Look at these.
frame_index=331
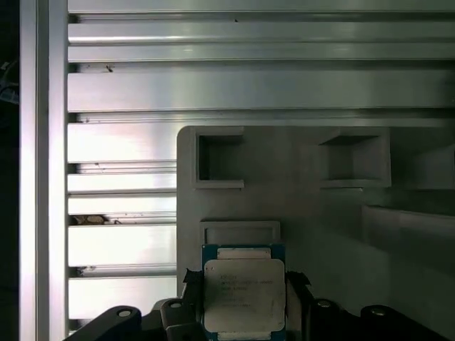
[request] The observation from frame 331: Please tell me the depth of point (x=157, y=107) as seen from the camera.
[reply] 22.2 cm
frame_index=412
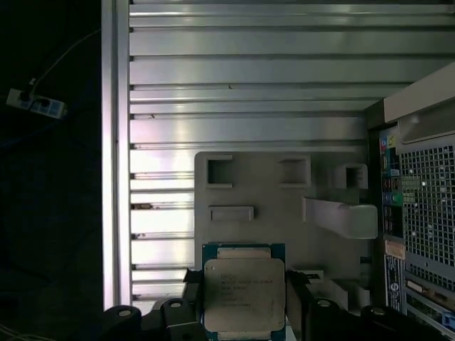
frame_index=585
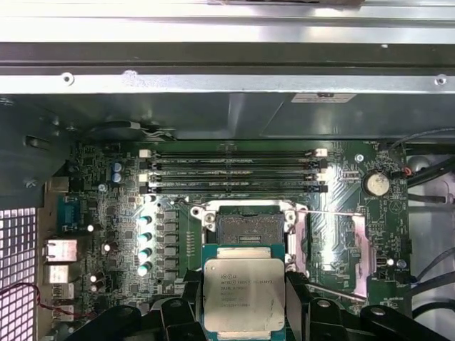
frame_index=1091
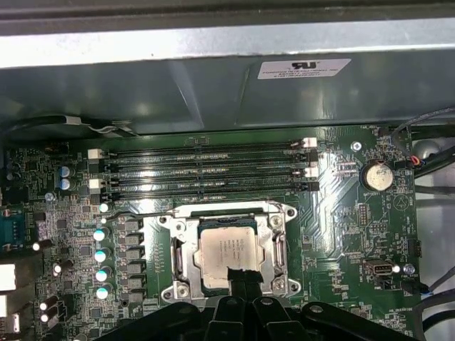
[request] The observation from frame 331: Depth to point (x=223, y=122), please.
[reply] 22.4 cm
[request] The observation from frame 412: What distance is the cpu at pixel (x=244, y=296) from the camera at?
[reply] 14.6 cm
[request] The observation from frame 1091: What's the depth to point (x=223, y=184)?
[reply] 21.1 cm
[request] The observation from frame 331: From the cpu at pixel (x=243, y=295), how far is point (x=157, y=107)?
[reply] 15.1 cm
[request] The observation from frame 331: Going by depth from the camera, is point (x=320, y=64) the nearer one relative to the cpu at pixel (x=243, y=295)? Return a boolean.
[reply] false
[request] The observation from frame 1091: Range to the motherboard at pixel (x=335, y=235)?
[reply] 21.4 cm
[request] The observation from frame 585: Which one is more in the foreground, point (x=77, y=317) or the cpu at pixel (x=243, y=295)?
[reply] the cpu at pixel (x=243, y=295)
